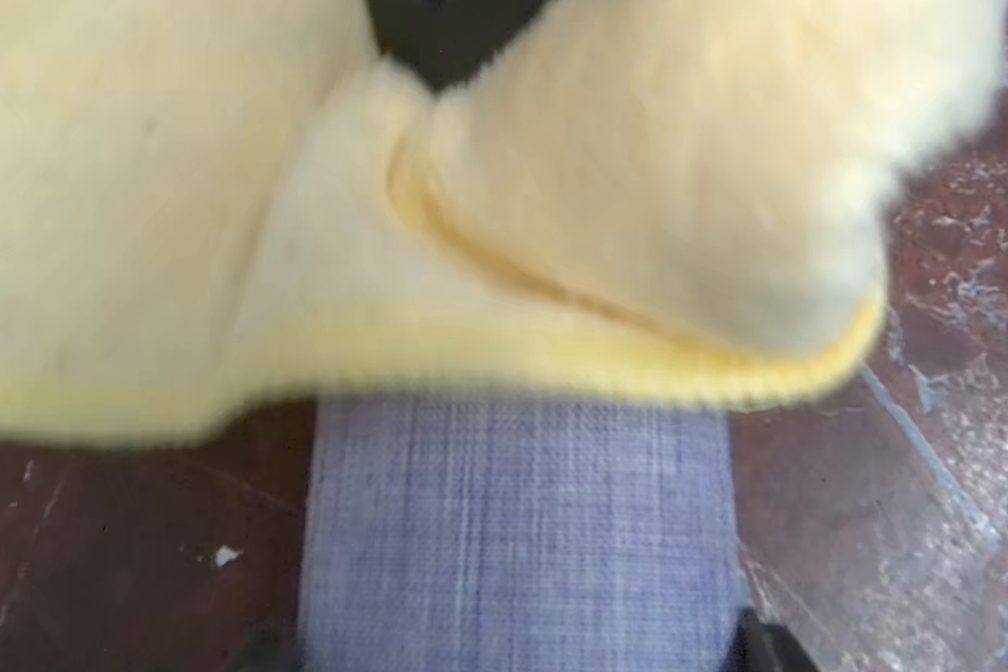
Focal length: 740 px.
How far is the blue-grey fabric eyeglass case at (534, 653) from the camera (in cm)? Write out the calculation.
Actual size ~ 5.2 cm
Endpoints: (301, 653), (730, 653)
Size in pixels = 730 - 301 = 429 px
Depth = focal length * actual size / size in pixels = 740 * 5.2 / 429 = 9.0 cm
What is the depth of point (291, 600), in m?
0.126
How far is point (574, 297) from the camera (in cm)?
7.8
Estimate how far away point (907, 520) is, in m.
0.127
